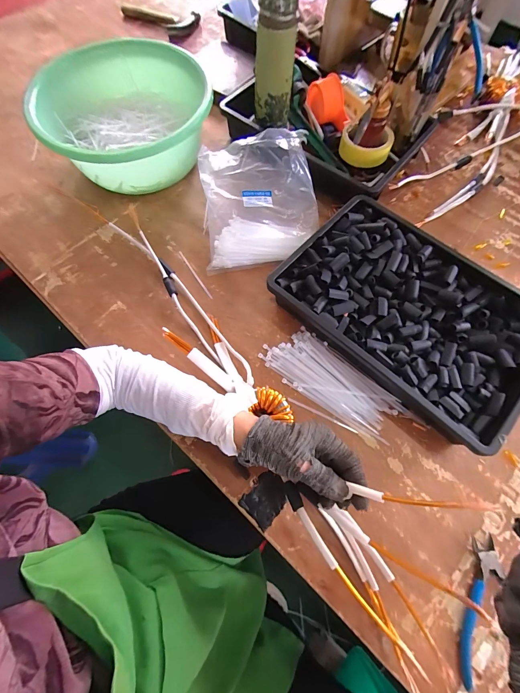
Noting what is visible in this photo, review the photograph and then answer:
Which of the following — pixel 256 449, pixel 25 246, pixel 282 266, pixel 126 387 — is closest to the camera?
pixel 256 449

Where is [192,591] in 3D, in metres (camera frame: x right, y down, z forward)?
(-0.101, 0.367, 0.442)

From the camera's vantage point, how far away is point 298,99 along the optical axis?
59.9cm

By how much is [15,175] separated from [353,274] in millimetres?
702

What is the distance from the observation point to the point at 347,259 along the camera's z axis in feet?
1.48

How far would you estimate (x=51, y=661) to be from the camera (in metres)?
0.21

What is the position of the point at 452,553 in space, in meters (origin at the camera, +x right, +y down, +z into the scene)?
(0.243, 0.261, 0.372)

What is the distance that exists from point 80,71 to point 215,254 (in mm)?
465

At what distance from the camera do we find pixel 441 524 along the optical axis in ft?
1.24

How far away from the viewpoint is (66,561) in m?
0.27

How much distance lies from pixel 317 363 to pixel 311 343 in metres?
0.03

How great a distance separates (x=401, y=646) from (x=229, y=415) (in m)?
0.32

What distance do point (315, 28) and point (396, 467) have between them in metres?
0.90

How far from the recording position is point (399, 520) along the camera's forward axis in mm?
380

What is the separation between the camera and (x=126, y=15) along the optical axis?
2.554ft

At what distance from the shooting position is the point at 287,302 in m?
0.44

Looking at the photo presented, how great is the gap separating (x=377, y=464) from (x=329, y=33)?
0.89 m

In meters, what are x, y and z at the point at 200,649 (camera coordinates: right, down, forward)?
(-0.079, 0.400, 0.390)

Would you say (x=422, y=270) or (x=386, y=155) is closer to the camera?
(x=422, y=270)

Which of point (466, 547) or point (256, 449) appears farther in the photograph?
point (466, 547)

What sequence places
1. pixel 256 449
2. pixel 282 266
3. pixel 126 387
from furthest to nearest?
pixel 282 266 > pixel 126 387 > pixel 256 449

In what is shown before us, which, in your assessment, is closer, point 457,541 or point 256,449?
point 256,449

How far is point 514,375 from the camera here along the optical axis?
408 millimetres
